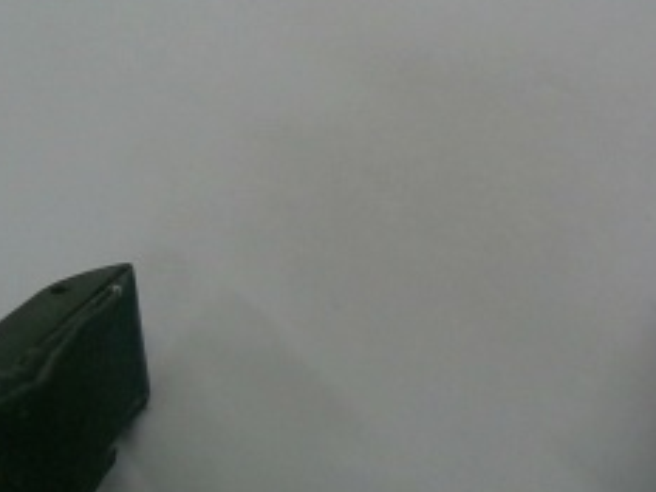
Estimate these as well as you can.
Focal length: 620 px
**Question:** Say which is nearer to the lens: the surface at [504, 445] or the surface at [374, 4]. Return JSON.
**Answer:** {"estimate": "surface at [504, 445]"}

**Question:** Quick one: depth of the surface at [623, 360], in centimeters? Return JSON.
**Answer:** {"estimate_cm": 10.2}

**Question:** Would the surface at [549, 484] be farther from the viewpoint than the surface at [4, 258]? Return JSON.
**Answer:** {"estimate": false}

